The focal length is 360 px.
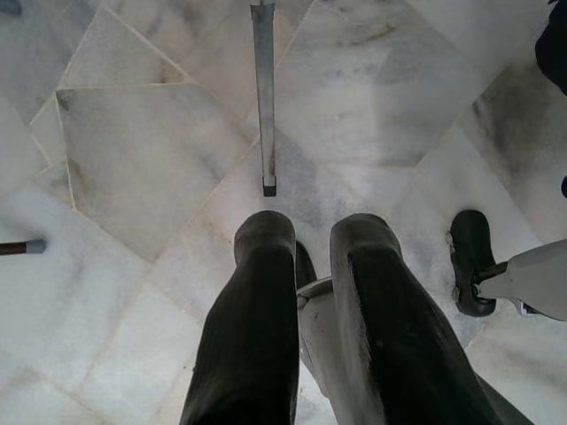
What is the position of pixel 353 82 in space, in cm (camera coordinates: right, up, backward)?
(11.5, 22.3, -61.9)

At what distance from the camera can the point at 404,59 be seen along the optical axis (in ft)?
2.035

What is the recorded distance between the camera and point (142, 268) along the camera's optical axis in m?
0.623

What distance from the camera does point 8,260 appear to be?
0.613 meters

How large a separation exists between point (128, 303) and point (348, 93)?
530 mm

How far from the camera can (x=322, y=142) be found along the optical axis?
622 millimetres

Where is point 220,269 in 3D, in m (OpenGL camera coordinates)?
(-0.118, -0.101, -0.628)

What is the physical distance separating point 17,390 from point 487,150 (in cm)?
93.3

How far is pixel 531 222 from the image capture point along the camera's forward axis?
644 millimetres

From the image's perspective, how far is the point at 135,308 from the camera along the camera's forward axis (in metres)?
0.627

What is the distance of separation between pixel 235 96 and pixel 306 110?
0.123m

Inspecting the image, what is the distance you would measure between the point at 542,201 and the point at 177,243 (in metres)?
0.655

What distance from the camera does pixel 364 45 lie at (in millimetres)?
616

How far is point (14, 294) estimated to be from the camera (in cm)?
61.7

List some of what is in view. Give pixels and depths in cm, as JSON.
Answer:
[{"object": "marble floor", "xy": [134, 134], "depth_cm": 60.9}]
